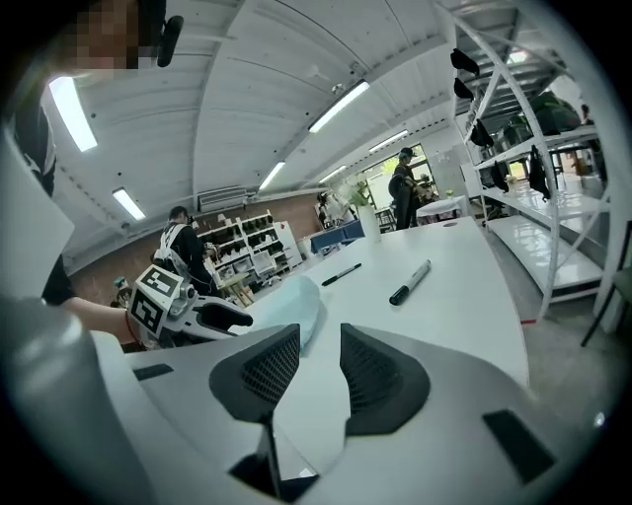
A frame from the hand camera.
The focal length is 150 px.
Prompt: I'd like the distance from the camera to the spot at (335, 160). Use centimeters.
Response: 420.0 cm or so.

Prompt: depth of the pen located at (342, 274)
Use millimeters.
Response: 430 mm from the camera.

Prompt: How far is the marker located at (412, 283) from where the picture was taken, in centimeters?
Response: Roughly 23.6 cm from the viewpoint.

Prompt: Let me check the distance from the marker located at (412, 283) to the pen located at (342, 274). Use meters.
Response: Approximately 0.216 m.

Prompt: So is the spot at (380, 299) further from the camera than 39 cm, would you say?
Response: no

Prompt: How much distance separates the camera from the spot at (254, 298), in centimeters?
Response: The spot at (254, 298) sits about 314.3 cm away.

